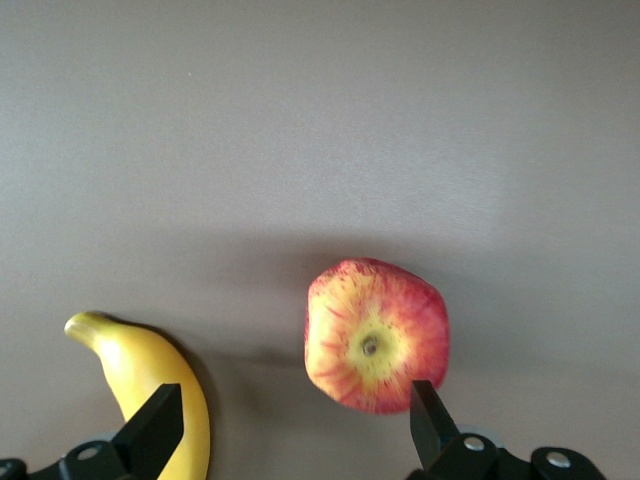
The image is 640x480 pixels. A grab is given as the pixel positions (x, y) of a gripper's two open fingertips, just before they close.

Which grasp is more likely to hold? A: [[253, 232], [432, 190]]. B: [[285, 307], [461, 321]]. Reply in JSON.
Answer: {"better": "B", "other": "misses"}

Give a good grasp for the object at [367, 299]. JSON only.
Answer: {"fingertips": [[285, 347], [460, 303]]}

